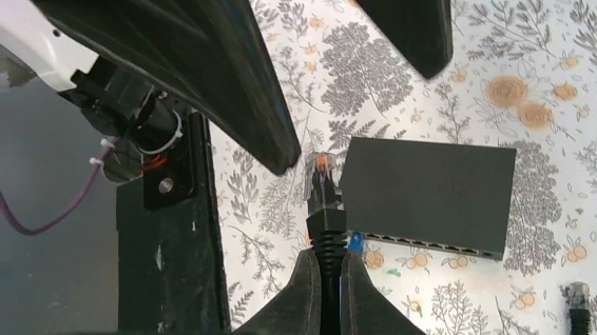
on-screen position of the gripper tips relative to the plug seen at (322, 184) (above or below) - below
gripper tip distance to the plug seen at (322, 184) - 3 cm
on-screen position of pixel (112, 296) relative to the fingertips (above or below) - below
